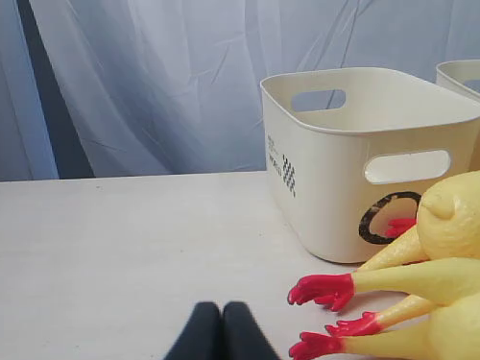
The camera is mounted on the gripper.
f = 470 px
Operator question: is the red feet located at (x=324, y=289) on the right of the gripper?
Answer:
Yes.
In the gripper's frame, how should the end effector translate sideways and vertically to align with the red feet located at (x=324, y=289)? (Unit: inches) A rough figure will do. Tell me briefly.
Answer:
Move 3 inches right and 4 inches down.
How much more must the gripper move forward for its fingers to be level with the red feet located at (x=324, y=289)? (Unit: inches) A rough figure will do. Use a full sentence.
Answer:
The gripper's remaining advance to be level with the red feet located at (x=324, y=289) is 7 inches.
